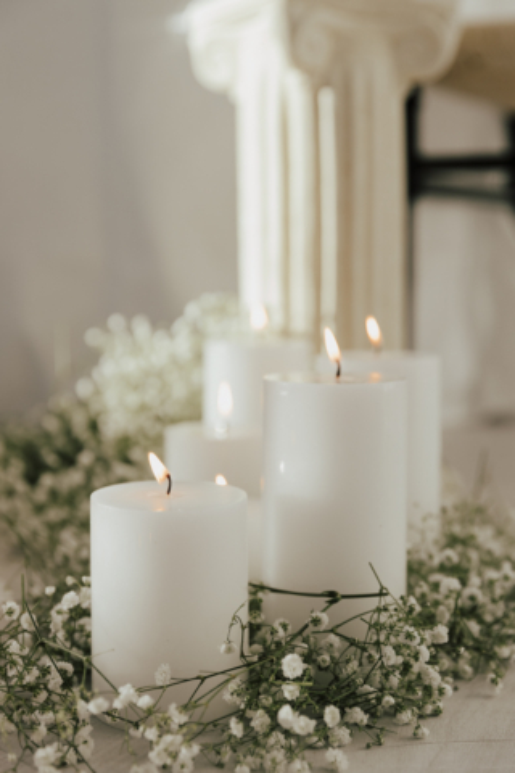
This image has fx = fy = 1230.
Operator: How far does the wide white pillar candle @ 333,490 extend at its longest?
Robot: 126 millimetres
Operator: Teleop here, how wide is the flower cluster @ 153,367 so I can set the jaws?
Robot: 148 millimetres
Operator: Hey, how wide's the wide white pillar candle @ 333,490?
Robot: 69 millimetres
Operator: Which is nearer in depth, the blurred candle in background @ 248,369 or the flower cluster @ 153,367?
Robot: The blurred candle in background
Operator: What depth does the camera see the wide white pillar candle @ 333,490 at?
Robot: 607 millimetres
